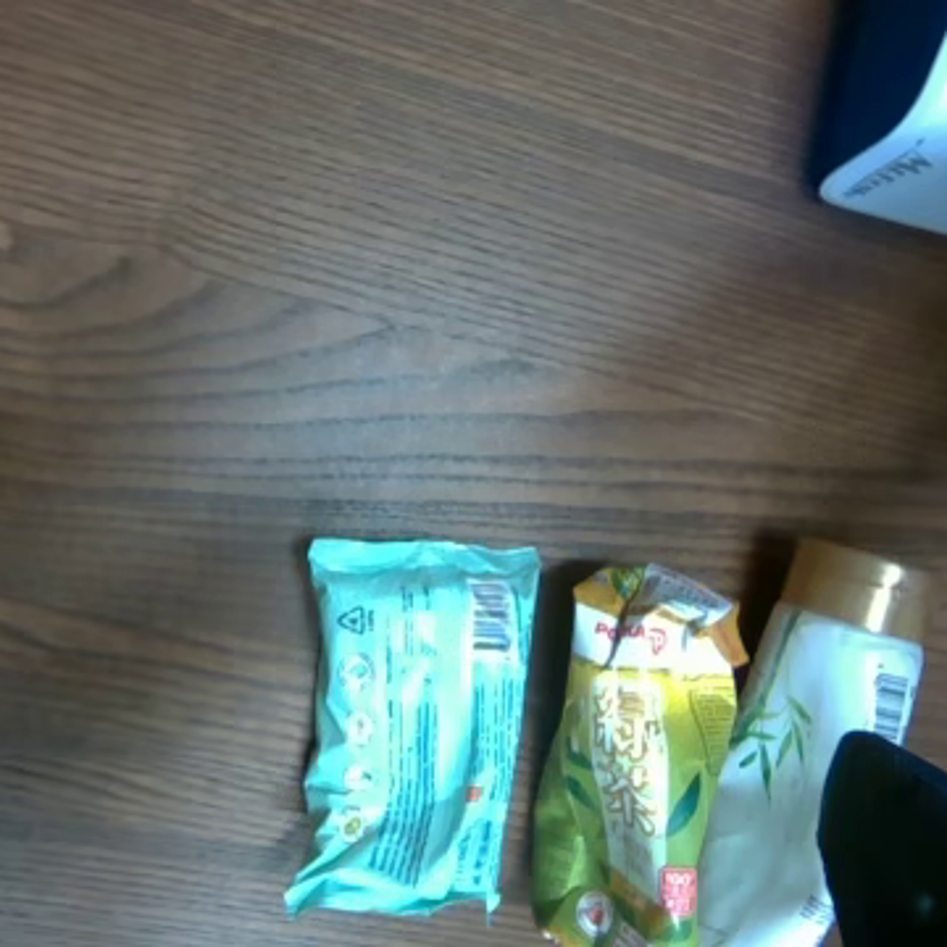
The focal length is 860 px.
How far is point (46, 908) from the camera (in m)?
0.29
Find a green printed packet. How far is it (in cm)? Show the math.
Pixel: (637, 753)
Edge pixels: (553, 746), (716, 774)
Span in the image = √((716 - 553)² + (774 - 746)²) = 165 px
Physical span ≈ 5.4 cm
Depth = focal length × physical span / span in the image = 860 × 5.4 / 165 = 28.1 cm
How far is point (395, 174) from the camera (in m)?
0.31
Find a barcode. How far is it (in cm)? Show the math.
Pixel: (493, 595)
Edge pixels: (493, 582), (493, 651)
Span in the image = 651 - 582 = 69 px
Physical span ≈ 2.3 cm
Depth = focal length × physical span / span in the image = 860 × 2.3 / 69 = 28.7 cm
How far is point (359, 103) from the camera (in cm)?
30.3
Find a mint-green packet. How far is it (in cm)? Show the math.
Pixel: (427, 603)
Edge pixels: (315, 724), (517, 738)
Span in the image = √((517 - 315)² + (738 - 724)²) = 202 px
Physical span ≈ 6.9 cm
Depth = focal length × physical span / span in the image = 860 × 6.9 / 202 = 29.4 cm
